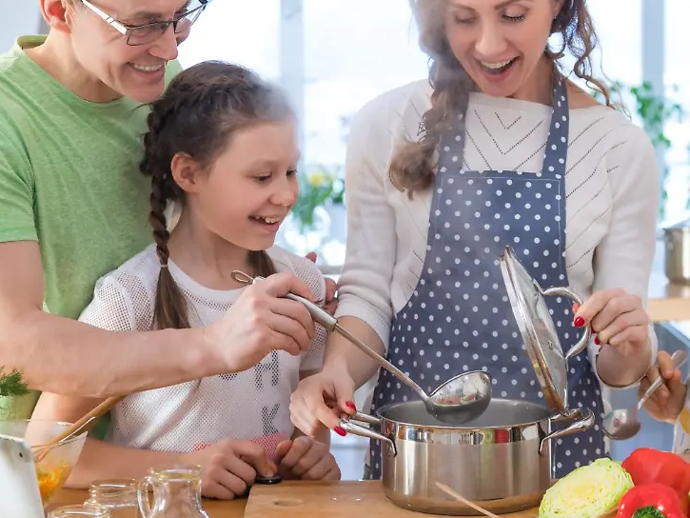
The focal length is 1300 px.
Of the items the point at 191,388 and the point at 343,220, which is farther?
the point at 343,220

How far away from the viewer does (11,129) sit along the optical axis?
157 cm

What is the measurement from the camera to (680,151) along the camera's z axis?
5.34 metres

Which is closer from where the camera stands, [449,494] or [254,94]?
[449,494]

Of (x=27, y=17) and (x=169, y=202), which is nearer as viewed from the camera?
(x=169, y=202)

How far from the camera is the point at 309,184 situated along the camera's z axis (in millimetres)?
5047

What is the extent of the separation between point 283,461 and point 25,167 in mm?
466

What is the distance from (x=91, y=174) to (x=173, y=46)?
20 centimetres

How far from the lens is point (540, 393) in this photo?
5.82ft

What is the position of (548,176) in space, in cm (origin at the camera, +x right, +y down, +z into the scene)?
(28, -11, 176)

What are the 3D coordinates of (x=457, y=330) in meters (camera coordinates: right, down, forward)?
(0.16, 0.10, 1.80)

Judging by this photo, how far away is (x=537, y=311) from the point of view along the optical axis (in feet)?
4.46

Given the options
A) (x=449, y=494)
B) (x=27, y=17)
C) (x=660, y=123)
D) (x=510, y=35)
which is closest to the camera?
(x=449, y=494)

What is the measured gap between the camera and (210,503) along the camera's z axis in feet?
4.93

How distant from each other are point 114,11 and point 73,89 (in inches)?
6.3

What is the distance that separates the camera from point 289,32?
5266mm

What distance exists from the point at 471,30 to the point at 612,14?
4016mm

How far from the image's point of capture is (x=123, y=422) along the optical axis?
1.68 metres

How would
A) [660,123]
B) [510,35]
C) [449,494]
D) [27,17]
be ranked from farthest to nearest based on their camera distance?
1. [660,123]
2. [27,17]
3. [510,35]
4. [449,494]

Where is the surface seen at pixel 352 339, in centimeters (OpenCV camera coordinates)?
(1, 8, 134)

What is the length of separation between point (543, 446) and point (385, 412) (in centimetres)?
19

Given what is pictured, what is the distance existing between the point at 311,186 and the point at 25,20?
1.23 m

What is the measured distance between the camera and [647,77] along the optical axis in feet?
17.9
